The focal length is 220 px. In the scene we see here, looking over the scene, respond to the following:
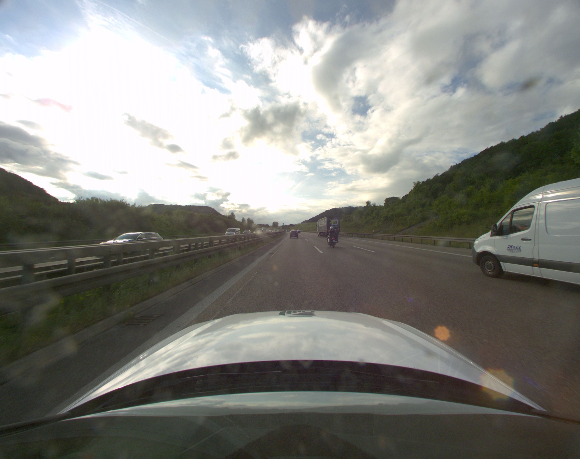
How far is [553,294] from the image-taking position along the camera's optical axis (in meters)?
4.78

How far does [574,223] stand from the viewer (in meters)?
4.57

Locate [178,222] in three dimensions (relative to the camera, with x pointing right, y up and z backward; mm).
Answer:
(-27218, 1214, -51176)

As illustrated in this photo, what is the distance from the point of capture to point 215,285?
20.2 ft

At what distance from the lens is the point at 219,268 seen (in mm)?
8511

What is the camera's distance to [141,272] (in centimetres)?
495

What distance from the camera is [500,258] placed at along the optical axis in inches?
248

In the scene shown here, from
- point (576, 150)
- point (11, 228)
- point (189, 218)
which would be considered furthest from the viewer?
point (189, 218)

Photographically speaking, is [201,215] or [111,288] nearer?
[111,288]

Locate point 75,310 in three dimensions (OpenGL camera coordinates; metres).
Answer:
(-3.67, -1.36, -3.64)

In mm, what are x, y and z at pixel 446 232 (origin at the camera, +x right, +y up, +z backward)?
(17257, -529, -24576)

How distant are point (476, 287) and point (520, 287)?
1021mm

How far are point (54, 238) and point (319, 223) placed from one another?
148 feet

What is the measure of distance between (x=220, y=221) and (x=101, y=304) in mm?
73988

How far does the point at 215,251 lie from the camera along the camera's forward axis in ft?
31.2

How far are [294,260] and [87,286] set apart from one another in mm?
8128

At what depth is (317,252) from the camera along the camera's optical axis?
1492 centimetres

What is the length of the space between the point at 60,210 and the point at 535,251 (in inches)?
1612

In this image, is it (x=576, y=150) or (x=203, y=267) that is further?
(x=576, y=150)

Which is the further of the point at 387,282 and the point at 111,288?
the point at 387,282

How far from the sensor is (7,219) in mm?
18006

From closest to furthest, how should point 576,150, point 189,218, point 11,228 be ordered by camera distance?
point 11,228
point 576,150
point 189,218

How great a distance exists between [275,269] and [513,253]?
7437mm
